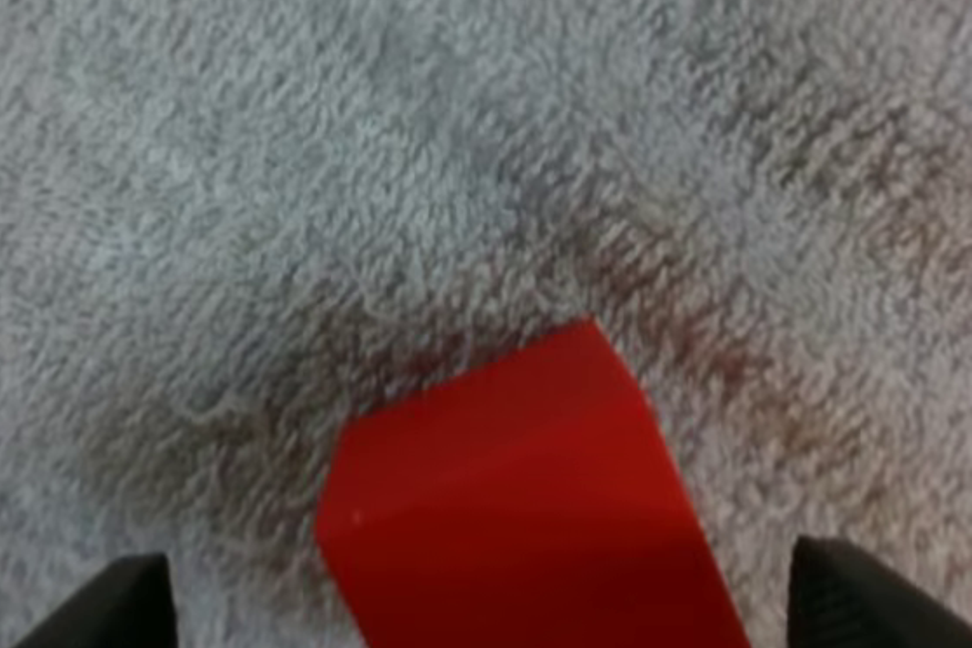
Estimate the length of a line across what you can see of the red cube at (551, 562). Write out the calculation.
True size ≈ 3.6 cm
Opposite edges: (368, 644), (688, 502)
Apparent size = √((688 - 368)² + (644 - 502)²) = 350 px
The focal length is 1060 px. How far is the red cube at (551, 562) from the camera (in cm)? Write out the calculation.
Depth = focal length · true size / apparent size = 1060 · 3.6 / 350 = 10.9 cm
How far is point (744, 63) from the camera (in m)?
0.129
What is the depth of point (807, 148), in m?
0.132
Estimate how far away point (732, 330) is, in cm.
13.8
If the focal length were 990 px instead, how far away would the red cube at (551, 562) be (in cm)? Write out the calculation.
Depth = focal length · true size / apparent size = 990 · 3.6 / 350 = 10.2 cm
